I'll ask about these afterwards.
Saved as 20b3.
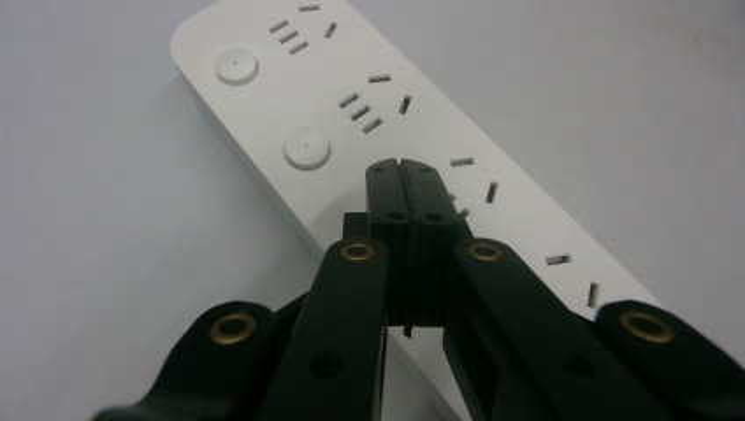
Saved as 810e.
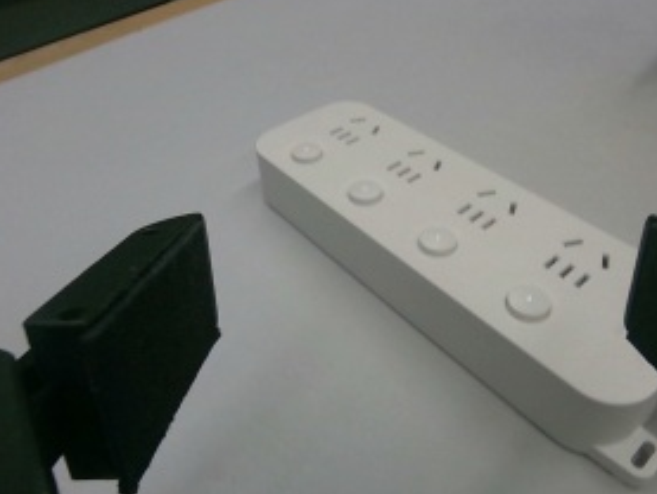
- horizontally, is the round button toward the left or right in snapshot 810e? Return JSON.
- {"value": "right"}
